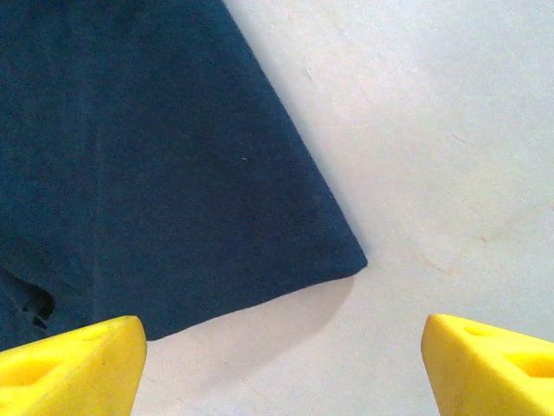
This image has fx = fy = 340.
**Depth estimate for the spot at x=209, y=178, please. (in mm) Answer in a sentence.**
The range from the camera to the spot at x=209, y=178 is 146 mm.

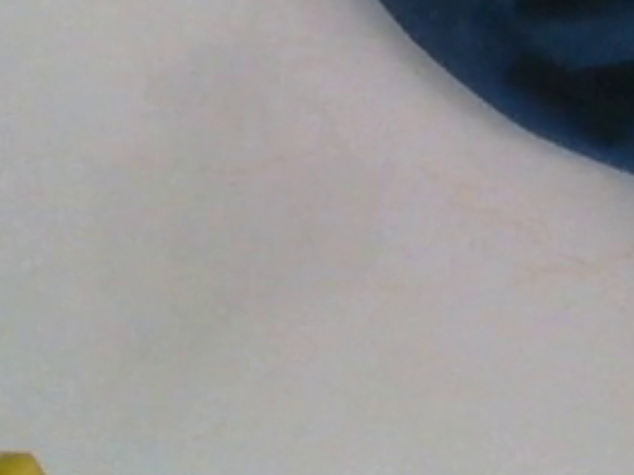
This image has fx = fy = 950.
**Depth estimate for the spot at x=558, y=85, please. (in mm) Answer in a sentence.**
The range from the camera to the spot at x=558, y=85 is 232 mm.

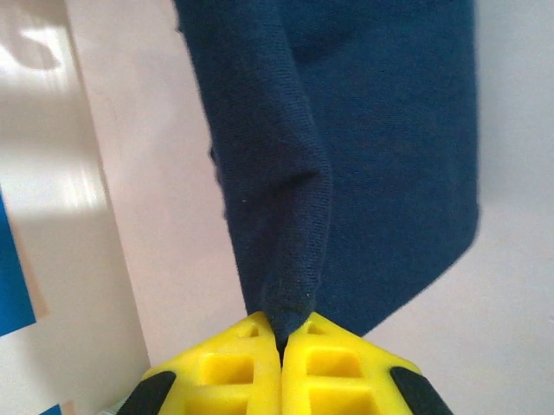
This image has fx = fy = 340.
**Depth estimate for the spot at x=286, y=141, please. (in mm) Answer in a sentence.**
The range from the camera to the spot at x=286, y=141 is 92 mm.

